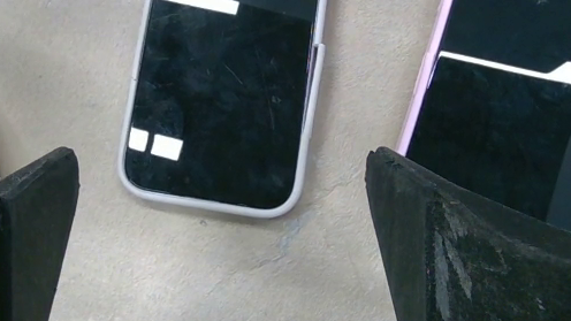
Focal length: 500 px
- measured depth of the pink-cased phone at pixel (x=553, y=42): 180 millimeters.
- fingertip plane to the white-cased phone at pixel (x=230, y=36): 68 millimeters.
- the pink-cased phone at pixel (x=553, y=42) sideways correction: 120 millimeters right.
